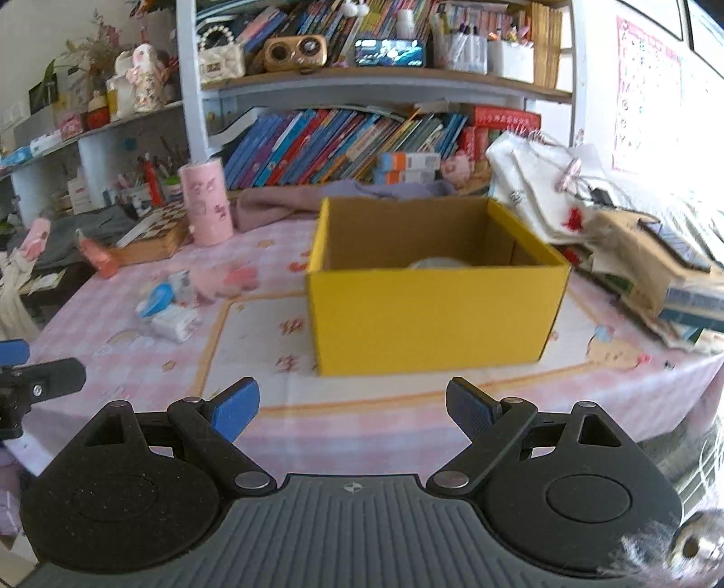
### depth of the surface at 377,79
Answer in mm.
The camera is 669mm from the surface at 377,79.

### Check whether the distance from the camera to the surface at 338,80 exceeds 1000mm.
No

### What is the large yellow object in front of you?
An open box

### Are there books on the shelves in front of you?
Yes, there are many books on the shelves.

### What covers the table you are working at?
The table is covered with a pink and white patterned tablecloth.

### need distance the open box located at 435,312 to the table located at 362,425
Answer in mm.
Just about 115mm.

